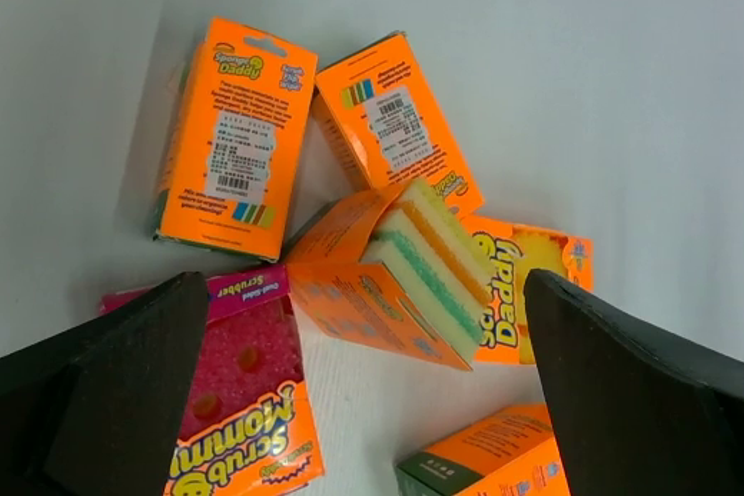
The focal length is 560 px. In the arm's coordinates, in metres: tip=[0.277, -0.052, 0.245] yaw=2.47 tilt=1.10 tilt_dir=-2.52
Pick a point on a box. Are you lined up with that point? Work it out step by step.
Box: pixel (485, 492)
Where the gripper would land if lowered straight down: (198, 298)
Offset right in the picture ≈ 0.170 m
Offset up in the picture ≈ -0.122 m
Picture right, in the arm's axes = (cos(yaw), sin(yaw)) = (cos(2.47), sin(2.47)) = (-0.783, 0.622)
Picture up, in the arm's axes = (-sin(yaw), cos(yaw)) = (-0.622, -0.783)
Move = offset right * picture right + offset up * picture up = 0.170 * (-0.783, 0.622) + (-0.122) * (-0.622, -0.783) = (-0.057, 0.201) m
Target = tip + move = (0.277, -0.052) + (-0.057, 0.201) = (0.220, 0.149) m
Length of the move = sqrt((-0.057)^2 + 0.201^2) = 0.209 m
Lined up (within 0.02 m)? 0.209 >= 0.02, so no
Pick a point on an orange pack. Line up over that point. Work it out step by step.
Orange pack: pixel (241, 126)
Where the gripper would land if lowered straight down: (198, 298)
Offset right in the picture ≈ 0.010 m
Offset up in the picture ≈ 0.099 m
Picture right, in the arm's axes = (cos(yaw), sin(yaw)) = (cos(2.47), sin(2.47)) = (-0.783, 0.622)
Picture up, in the arm's axes = (-sin(yaw), cos(yaw)) = (-0.622, -0.783)
Move = offset right * picture right + offset up * picture up = 0.010 * (-0.783, 0.622) + 0.099 * (-0.622, -0.783) = (-0.069, -0.071) m
Target = tip + move = (0.277, -0.052) + (-0.069, -0.071) = (0.208, -0.123) m
Length of the move = sqrt((-0.069)^2 + (-0.071)^2) = 0.099 m
Lined up before moving (within 0.02 m)? 0.099 >= 0.02, so no
